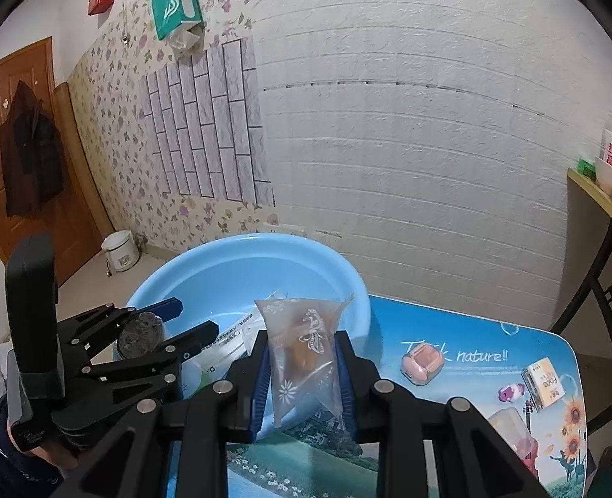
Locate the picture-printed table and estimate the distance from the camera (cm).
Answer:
(448,331), 29.0 cm

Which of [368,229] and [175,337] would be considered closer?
[175,337]

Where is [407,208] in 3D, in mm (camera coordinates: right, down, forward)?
(290, -118, 690)

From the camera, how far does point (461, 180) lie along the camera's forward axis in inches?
22.51

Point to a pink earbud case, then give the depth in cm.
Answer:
(420, 369), 22.6 cm

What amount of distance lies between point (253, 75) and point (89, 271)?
1872mm

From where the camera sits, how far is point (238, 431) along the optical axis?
57mm

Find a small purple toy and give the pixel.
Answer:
[511, 392]

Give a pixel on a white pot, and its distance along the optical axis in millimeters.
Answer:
(120, 251), 1358 millimeters

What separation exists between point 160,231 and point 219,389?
1.541 m

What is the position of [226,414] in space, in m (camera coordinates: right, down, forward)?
(-0.024, 0.049, 0.062)

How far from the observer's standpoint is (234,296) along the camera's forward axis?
1.107 ft

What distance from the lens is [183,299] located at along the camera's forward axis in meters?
0.298

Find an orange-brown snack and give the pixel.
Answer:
[305, 352]

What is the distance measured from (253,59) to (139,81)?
64.0 cm

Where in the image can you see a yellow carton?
(544, 386)

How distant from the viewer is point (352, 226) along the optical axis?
0.804m

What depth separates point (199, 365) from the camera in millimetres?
243

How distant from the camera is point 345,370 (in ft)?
0.274

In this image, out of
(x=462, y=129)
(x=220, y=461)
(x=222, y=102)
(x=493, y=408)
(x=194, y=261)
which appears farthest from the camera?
(x=222, y=102)

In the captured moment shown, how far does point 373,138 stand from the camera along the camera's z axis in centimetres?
62.5

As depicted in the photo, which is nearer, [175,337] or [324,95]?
[175,337]

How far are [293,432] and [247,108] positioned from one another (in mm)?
824
